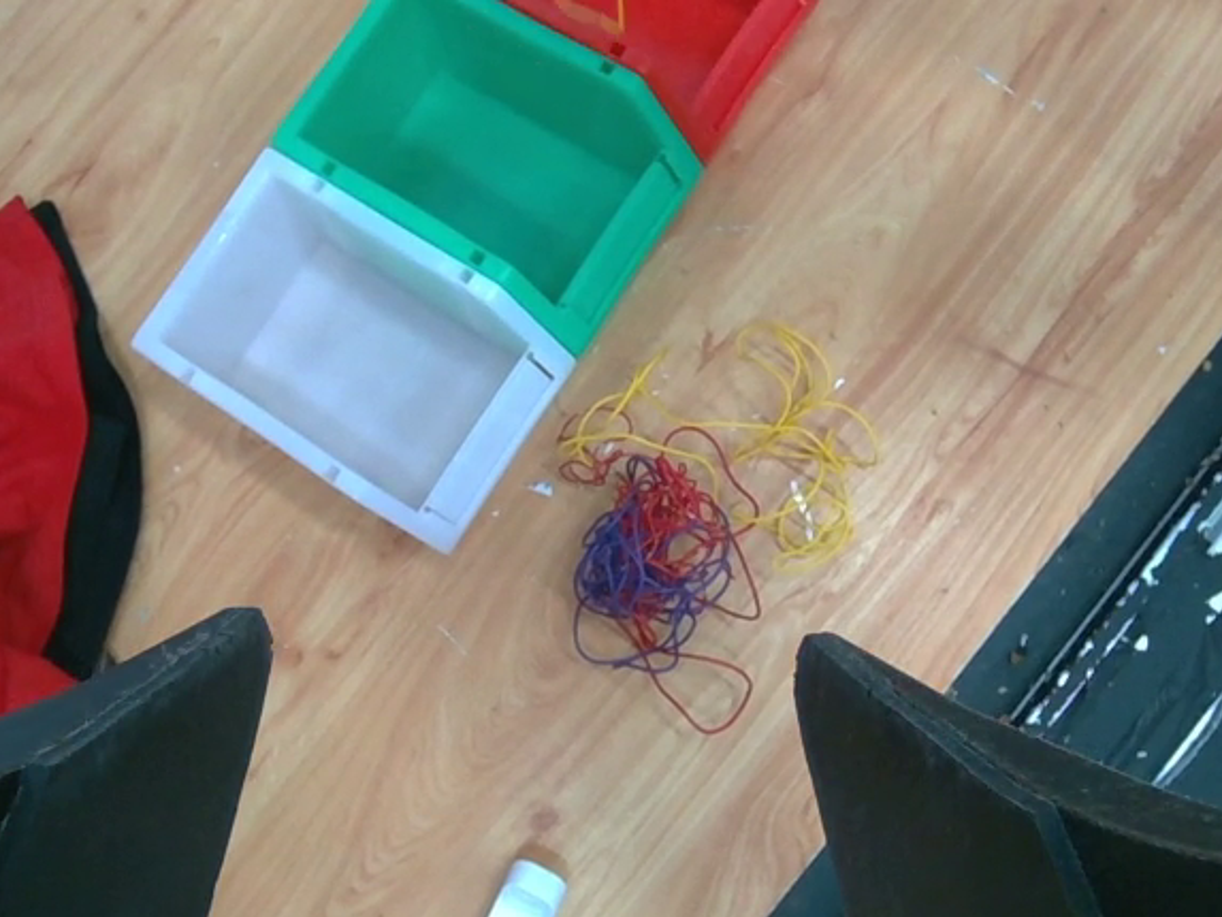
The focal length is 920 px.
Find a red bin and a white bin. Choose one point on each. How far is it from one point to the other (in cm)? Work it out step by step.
Red bin: pixel (700, 43), depth ≈ 51.5 cm
White bin: pixel (338, 331), depth ≈ 51.9 cm
Gap in the image plane ≈ 26.1 cm
Depth gap = 51.9 − 51.5 = 0.4 cm
Total distance = √(gap in the image plane² + depth gap²) = √(26.1² + 0.4²) = 26.1 cm
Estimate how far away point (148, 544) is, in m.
0.516
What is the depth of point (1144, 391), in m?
0.470
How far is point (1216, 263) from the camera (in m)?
0.474
